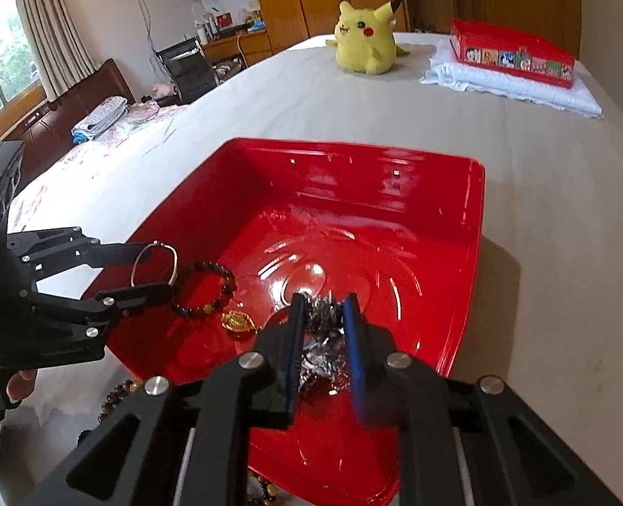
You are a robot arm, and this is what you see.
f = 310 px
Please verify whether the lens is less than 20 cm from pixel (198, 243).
no
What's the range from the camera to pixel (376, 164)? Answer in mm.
Roughly 239 mm from the viewpoint.
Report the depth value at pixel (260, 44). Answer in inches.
Depth: 79.5 in.
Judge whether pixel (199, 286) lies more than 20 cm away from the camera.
yes
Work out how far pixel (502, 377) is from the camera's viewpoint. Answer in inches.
I'd estimate 6.1 in.
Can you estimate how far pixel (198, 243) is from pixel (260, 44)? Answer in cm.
My estimate is 241.7 cm.
